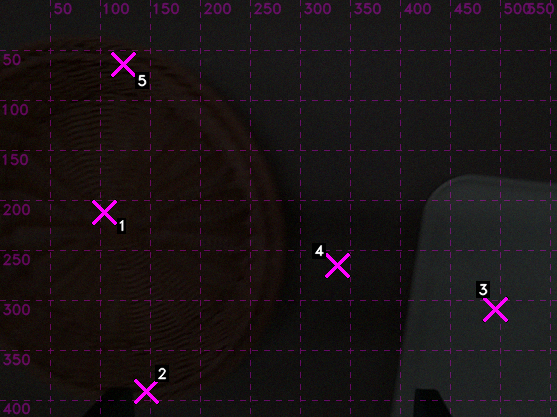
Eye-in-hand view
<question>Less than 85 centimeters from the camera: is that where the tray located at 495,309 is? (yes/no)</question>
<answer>Yes</answer>
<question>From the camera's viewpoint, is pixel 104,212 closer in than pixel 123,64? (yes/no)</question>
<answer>No</answer>
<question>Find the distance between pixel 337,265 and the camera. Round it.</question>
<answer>Roughly 40 centimeters from the viewpoint.</answer>
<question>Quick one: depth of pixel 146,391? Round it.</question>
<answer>40 centimeters from the camera.</answer>
